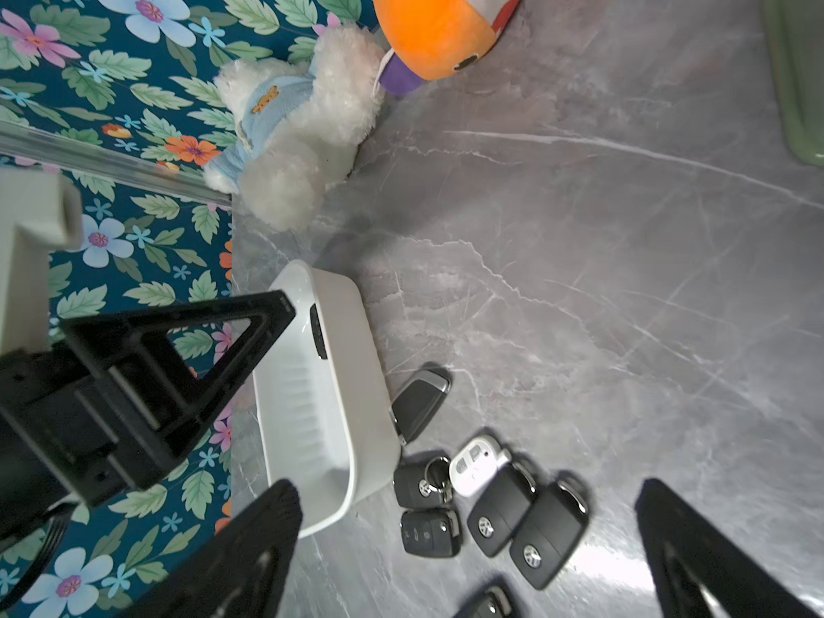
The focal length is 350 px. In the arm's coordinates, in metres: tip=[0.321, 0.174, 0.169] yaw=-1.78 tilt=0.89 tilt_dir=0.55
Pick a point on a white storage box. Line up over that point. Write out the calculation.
White storage box: pixel (324, 404)
Spot straight below the gripper: (623, 417)
Gap right in the picture ≈ -0.338 m
Gap up in the picture ≈ -0.024 m (measured in the arm's xy plane; from this camera angle, the point appears above the landing spot)
Picture right, in the arm's axes = (cos(yaw), sin(yaw)) = (cos(-1.78), sin(-1.78)) = (-0.208, -0.978)
Picture up, in the arm's axes = (-sin(yaw), cos(yaw)) = (0.978, -0.208)
Move = gap right × picture right + gap up × picture up = -0.338 × (-0.208, -0.978) + (-0.024) × (0.978, -0.208) = (0.047, 0.336) m
New position = tip + move = (0.321, 0.174) + (0.047, 0.336) = (0.368, 0.510) m
Distance to move = √(0.047² + 0.336²) = 0.339 m
Lined up before the move (within 0.02 m)? 0.339 ≥ 0.02, so no
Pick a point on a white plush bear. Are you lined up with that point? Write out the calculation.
White plush bear: pixel (303, 110)
Spot straight below the gripper: (623, 417)
Gap right in the picture ≈ -0.271 m
Gap up in the picture ≈ 0.270 m
Picture right, in the arm's axes = (cos(yaw), sin(yaw)) = (cos(-1.78), sin(-1.78)) = (-0.208, -0.978)
Picture up, in the arm's axes = (-sin(yaw), cos(yaw)) = (0.978, -0.208)
Move = gap right × picture right + gap up × picture up = -0.271 × (-0.208, -0.978) + 0.270 × (0.978, -0.208) = (0.320, 0.209) m
New position = tip + move = (0.321, 0.174) + (0.320, 0.209) = (0.641, 0.383) m
Distance to move = √(0.320² + 0.209²) = 0.382 m
Lined up (within 0.02 m)? 0.382 ≥ 0.02, so no
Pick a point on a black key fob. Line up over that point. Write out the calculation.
Black key fob: pixel (547, 537)
Spot straight below the gripper: (623, 417)
Gap right in the picture ≈ -0.046 m
Gap up in the picture ≈ -0.075 m
Picture right, in the arm's axes = (cos(yaw), sin(yaw)) = (cos(-1.78), sin(-1.78)) = (-0.208, -0.978)
Picture up, in the arm's axes = (-sin(yaw), cos(yaw)) = (0.978, -0.208)
Move = gap right × picture right + gap up × picture up = -0.046 × (-0.208, -0.978) + (-0.075) × (0.978, -0.208) = (-0.064, 0.061) m
New position = tip + move = (0.321, 0.174) + (-0.064, 0.061) = (0.257, 0.235) m
Distance to move = √((-0.064)² + 0.061²) = 0.088 m
Lined up before the move (within 0.02 m)? 0.088 ≥ 0.02, so no
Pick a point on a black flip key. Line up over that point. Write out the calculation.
Black flip key: pixel (430, 529)
Spot straight below the gripper: (623, 417)
Gap right in the picture ≈ -0.150 m
Gap up in the picture ≈ -0.100 m
Picture right, in the arm's axes = (cos(yaw), sin(yaw)) = (cos(-1.78), sin(-1.78)) = (-0.208, -0.978)
Picture up, in the arm's axes = (-sin(yaw), cos(yaw)) = (0.978, -0.208)
Move = gap right × picture right + gap up × picture up = -0.150 × (-0.208, -0.978) + (-0.100) × (0.978, -0.208) = (-0.067, 0.167) m
New position = tip + move = (0.321, 0.174) + (-0.067, 0.167) = (0.254, 0.341) m
Distance to move = √((-0.067)² + 0.167²) = 0.180 m
Lined up before the move (within 0.02 m)? 0.180 ≥ 0.02, so no
